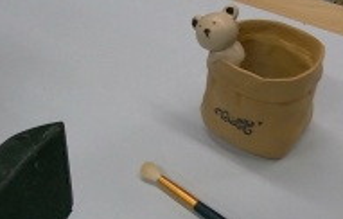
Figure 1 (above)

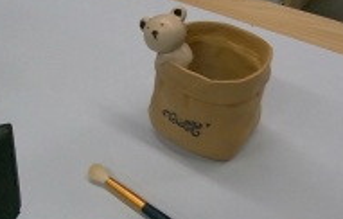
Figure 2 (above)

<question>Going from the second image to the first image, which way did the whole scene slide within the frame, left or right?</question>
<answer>right</answer>
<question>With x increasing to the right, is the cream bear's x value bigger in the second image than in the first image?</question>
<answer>no</answer>
